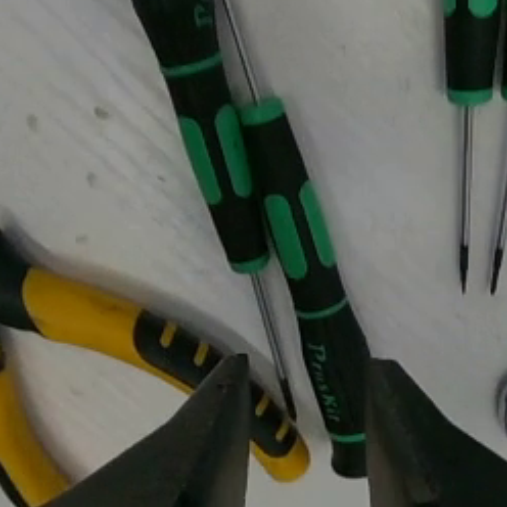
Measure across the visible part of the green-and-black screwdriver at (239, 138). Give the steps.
True size ~ 2.1 cm
Endpoints: (191, 157), (287, 121)
Apparent size = sqrt((287 - 191)**2 + (157 - 121)**2) = 103 px
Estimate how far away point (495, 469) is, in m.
0.09
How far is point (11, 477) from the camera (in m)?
0.20
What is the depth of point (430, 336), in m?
0.20
